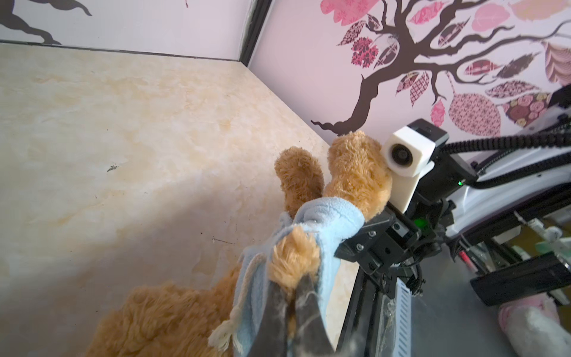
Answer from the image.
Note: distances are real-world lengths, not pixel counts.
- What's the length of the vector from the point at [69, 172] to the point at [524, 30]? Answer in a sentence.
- That's roughly 36.4 inches.
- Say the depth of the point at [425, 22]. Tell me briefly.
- About 21.5 inches from the camera.
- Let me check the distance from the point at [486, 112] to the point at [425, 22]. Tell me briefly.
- About 11.3 inches, straight-line.
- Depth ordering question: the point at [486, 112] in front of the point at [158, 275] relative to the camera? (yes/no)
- No
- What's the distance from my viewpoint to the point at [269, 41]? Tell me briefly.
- 30.7 inches.
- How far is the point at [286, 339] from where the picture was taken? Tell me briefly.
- Approximately 2.4 inches.
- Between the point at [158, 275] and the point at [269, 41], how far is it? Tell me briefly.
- Somewhere around 31.6 inches.
